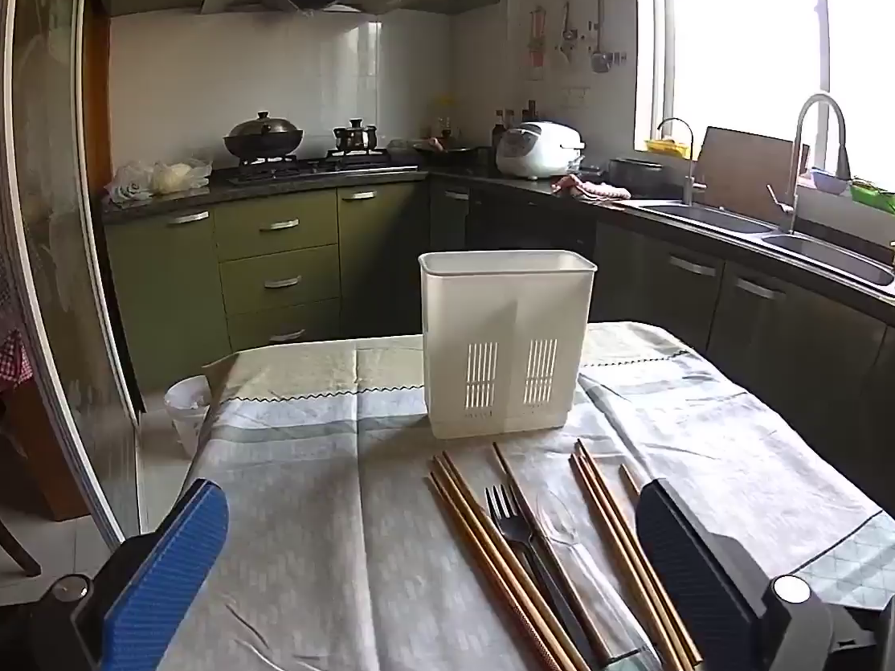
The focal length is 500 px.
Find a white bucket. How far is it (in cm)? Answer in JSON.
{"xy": [504, 317], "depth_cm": 39.5}
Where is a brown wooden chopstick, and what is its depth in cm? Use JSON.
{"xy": [539, 533], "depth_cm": 33.2}
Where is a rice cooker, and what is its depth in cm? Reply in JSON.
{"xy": [530, 149], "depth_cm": 161.2}
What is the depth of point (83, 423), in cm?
83.5
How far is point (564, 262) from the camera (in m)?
0.44
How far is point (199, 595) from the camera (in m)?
0.27
